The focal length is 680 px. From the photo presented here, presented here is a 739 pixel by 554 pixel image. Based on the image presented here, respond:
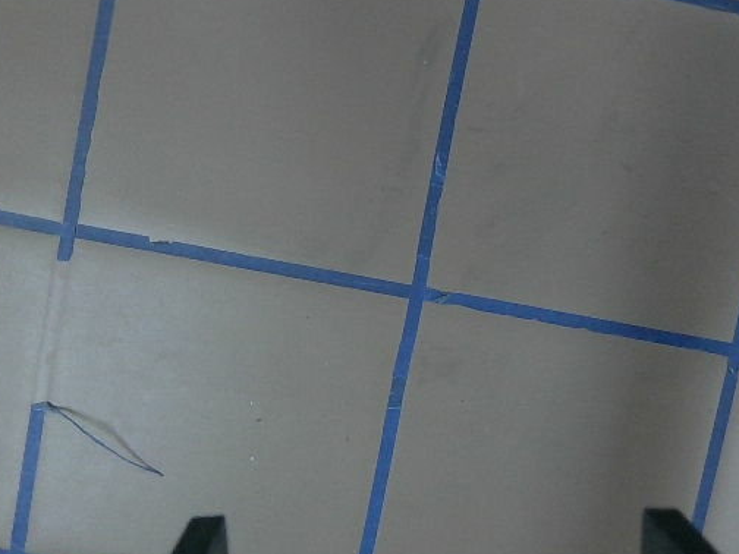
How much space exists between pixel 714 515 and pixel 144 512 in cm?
41.8

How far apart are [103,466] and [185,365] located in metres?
0.094

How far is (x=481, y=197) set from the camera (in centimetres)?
47.6

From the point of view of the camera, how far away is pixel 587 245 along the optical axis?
0.480 meters

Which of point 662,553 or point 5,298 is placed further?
point 5,298

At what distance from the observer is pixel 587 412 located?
1.609 ft

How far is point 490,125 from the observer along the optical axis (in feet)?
1.548

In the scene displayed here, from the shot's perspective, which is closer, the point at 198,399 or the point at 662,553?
the point at 662,553

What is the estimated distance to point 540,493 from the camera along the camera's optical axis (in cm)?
49.4

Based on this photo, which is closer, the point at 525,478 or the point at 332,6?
the point at 332,6

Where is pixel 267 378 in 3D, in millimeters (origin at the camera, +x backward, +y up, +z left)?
(-482, -72, 72)

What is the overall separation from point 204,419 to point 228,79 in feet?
0.777

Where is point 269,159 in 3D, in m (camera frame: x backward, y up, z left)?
(-0.470, 0.081, 0.069)

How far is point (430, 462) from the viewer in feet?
1.609

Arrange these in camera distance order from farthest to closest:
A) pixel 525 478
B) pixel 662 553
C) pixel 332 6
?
pixel 525 478 > pixel 332 6 > pixel 662 553

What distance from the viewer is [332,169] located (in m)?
0.472

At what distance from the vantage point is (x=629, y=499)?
49.6cm

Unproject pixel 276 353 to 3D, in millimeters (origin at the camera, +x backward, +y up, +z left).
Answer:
(-481, -54, 66)

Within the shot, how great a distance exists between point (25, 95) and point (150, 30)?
0.314 feet

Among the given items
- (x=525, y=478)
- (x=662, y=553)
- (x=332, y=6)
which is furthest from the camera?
(x=525, y=478)

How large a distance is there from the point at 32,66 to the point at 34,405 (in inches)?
9.16

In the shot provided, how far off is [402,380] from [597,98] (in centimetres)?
23.9

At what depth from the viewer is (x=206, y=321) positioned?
1.568ft
